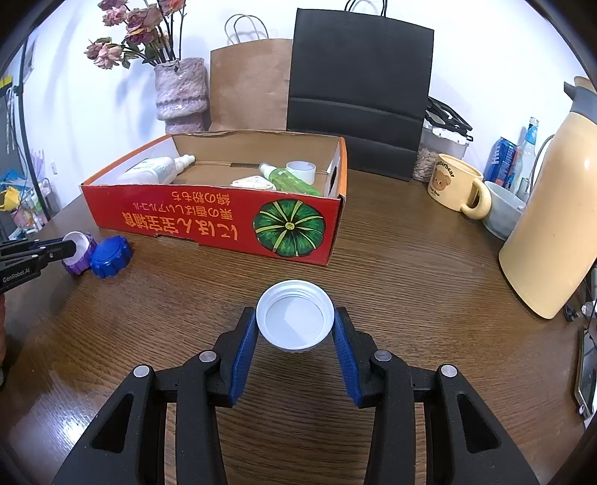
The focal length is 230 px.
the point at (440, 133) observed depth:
312mm.
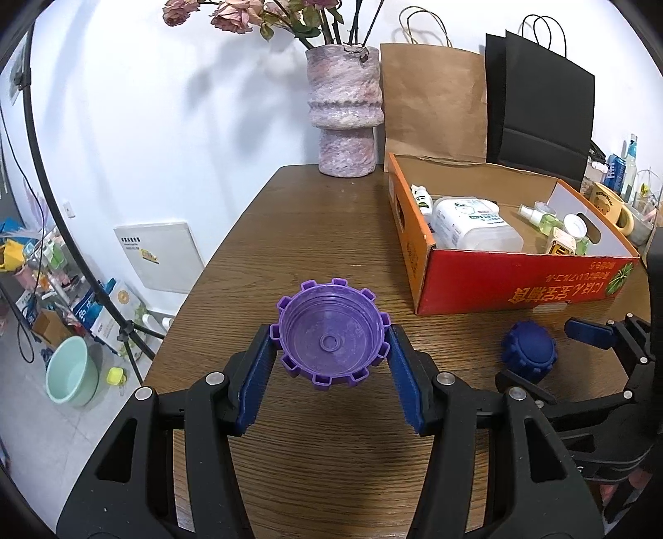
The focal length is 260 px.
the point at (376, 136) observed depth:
457mm.
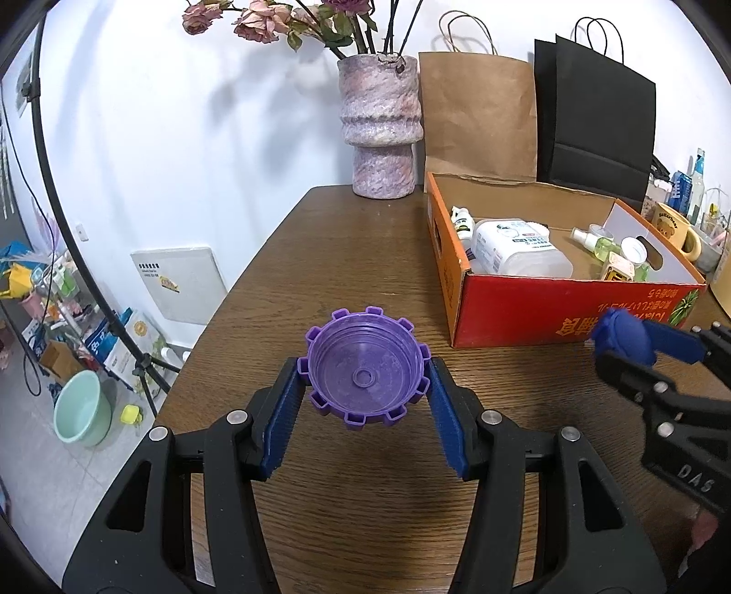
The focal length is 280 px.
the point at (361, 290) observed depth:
264mm.
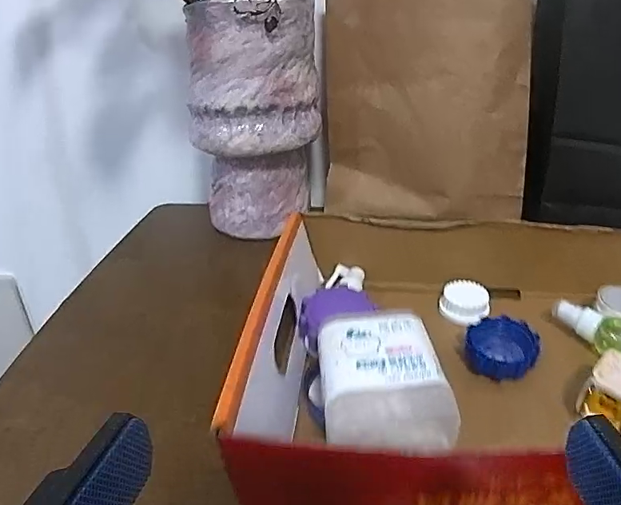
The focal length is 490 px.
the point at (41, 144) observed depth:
612mm.
